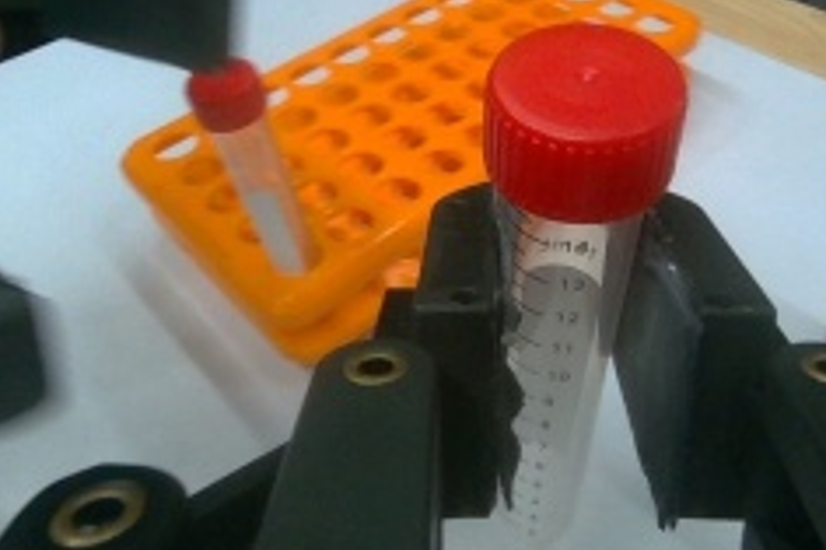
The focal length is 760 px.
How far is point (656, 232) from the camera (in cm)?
8.5
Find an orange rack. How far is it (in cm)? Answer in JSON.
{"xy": [376, 96], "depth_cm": 32.6}
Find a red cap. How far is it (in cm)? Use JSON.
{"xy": [586, 85], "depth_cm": 6.5}
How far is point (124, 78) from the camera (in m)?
0.44
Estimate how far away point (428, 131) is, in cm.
30.7
